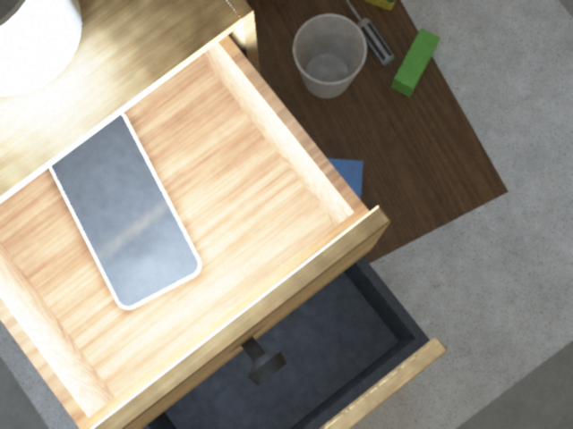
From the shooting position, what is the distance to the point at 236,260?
701 mm

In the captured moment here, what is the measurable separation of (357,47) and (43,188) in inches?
21.93

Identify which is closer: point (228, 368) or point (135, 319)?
point (135, 319)

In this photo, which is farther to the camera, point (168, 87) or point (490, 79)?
point (490, 79)

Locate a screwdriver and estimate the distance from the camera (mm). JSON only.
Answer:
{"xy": [374, 38], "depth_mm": 1220}

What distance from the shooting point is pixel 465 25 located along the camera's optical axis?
124.4 centimetres

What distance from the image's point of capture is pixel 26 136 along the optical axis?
0.556 meters

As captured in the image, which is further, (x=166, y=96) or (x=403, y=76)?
(x=403, y=76)

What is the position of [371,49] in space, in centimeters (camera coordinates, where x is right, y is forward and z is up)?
(11.1, 122.8, 21.6)

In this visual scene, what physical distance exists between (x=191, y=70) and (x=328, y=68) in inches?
20.81

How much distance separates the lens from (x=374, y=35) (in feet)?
4.004

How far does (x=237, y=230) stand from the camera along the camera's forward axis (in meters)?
0.705

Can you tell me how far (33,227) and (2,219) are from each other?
0.025m

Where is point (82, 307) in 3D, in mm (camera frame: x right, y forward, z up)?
(-151, 697, -69)

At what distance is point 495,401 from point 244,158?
147.2 cm

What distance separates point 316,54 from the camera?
122.7 centimetres

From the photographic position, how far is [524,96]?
1229 mm

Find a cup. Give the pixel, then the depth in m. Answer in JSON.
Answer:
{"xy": [329, 54], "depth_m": 1.234}

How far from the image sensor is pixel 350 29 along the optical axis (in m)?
1.149
